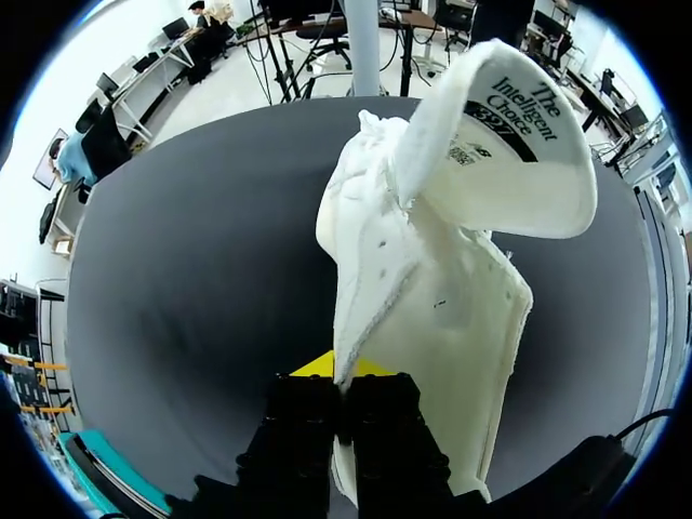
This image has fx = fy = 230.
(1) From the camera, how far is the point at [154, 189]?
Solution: Approximately 10.6 inches.
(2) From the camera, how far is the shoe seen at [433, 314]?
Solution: Approximately 6.1 inches.
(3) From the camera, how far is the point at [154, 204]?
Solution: Approximately 10.2 inches.
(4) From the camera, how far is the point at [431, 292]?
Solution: Approximately 6.2 inches.
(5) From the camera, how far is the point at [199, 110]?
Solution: Approximately 62.2 inches.
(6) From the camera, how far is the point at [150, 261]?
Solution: Approximately 9.1 inches.
